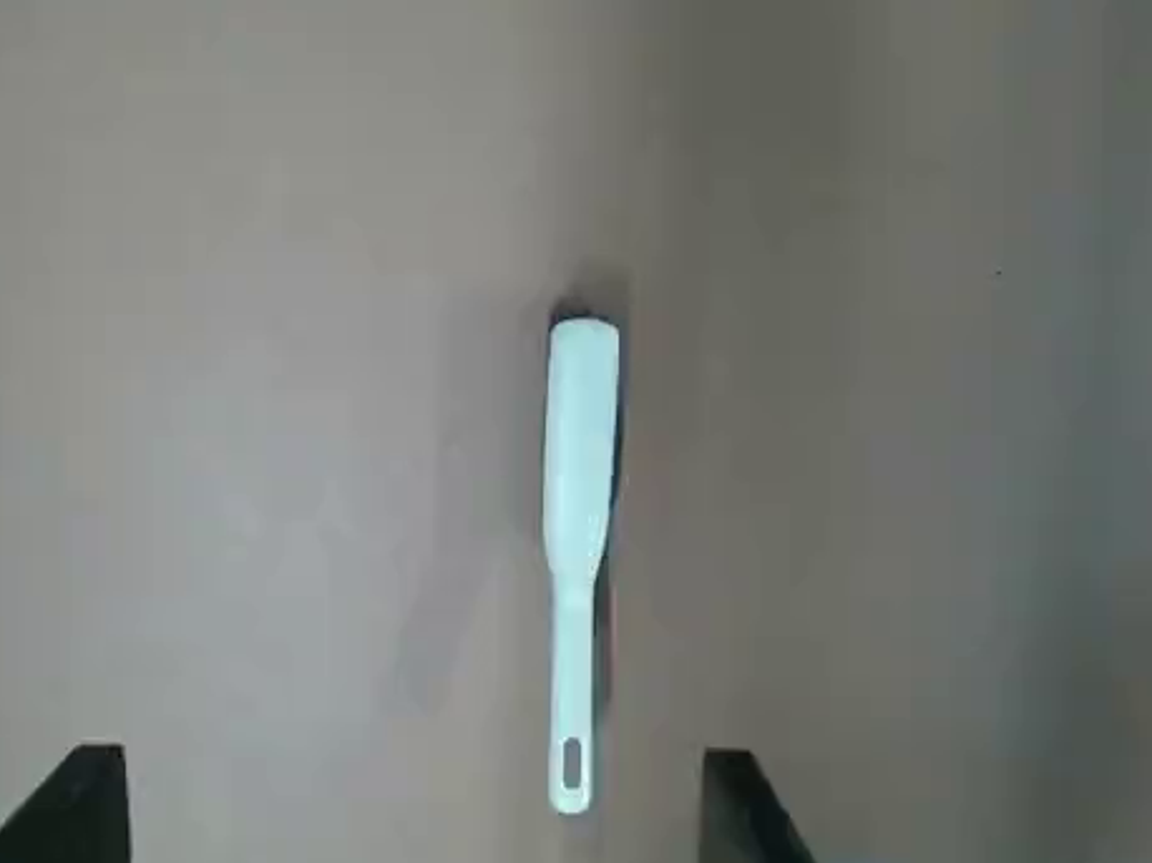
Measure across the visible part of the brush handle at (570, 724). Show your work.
True size ≈ 12.6 cm
Edges: (570, 584), (570, 813)
Size in the image = 813 − 584 = 229 px
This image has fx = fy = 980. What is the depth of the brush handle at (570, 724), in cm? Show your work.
Depth = focal length × true size / size in the image = 980 × 12.6 / 229 = 53.9 cm
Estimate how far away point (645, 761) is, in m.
0.630
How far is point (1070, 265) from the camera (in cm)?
58.7
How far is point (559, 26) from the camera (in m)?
0.570
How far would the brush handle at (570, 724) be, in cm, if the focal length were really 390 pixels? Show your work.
Depth = focal length × true size / size in the image = 390 × 12.6 / 229 = 21.5 cm
